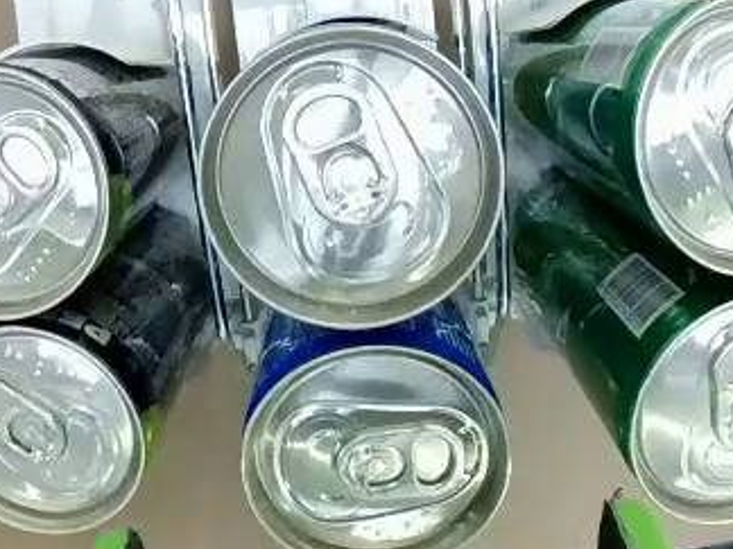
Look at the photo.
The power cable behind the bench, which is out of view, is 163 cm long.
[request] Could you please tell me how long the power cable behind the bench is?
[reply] The power cable behind the bench is 163 cm long.
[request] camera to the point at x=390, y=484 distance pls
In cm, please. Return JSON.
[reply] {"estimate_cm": 15.4}
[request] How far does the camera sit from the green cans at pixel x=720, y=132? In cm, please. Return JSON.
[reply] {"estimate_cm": 13.7}
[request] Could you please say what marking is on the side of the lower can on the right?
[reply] It has a pale rectangular patch with fine lines that looks like a barcode.
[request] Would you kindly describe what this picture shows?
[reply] It is a close view of the silver tops of six drink cans lying in three stacked columns, with dark cans on the left, blue in the middle and green on the right.
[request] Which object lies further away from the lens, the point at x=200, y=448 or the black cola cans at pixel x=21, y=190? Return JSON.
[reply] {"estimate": "point at x=200, y=448"}
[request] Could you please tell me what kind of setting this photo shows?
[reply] A rack holding drink cans
